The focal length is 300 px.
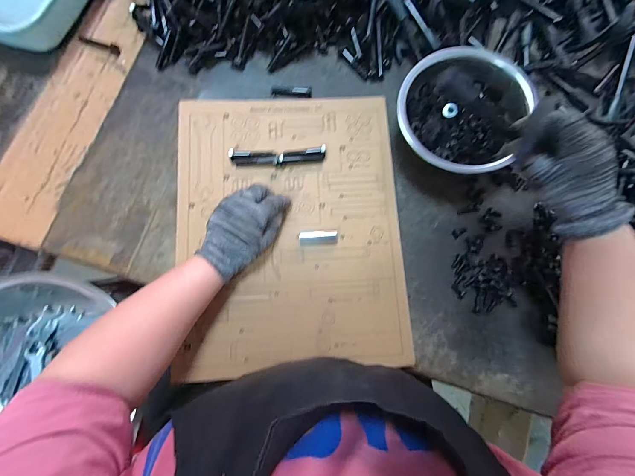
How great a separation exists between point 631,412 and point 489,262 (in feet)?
0.667

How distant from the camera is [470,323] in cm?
39.8

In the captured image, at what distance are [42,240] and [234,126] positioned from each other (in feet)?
0.986

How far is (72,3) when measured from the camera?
0.428 meters

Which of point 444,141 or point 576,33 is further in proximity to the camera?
point 576,33

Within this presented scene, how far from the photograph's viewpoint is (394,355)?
0.375m

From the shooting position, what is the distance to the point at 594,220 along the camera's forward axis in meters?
0.264

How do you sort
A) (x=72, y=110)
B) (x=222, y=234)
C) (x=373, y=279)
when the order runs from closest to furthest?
1. (x=222, y=234)
2. (x=373, y=279)
3. (x=72, y=110)

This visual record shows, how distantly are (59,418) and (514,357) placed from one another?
48.4 cm

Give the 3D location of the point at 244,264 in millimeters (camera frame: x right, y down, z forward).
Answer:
(-89, 33, 360)

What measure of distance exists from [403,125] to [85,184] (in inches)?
17.39

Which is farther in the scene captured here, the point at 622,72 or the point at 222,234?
the point at 622,72

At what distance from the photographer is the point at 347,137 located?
1.409 feet

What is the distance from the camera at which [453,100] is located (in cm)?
43.9

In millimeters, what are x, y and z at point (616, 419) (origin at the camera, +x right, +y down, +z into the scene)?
(238, 145, 236)

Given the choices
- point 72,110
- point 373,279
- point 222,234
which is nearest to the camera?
point 222,234

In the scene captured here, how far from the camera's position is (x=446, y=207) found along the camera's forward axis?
1.391 ft

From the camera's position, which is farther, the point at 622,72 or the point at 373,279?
the point at 622,72

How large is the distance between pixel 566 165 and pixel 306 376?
30.1cm

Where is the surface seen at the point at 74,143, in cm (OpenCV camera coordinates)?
(-34.6, -13.5, 42.1)

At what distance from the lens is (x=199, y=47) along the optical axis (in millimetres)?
436

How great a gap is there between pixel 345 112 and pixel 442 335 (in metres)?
0.343

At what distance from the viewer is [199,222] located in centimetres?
40.0
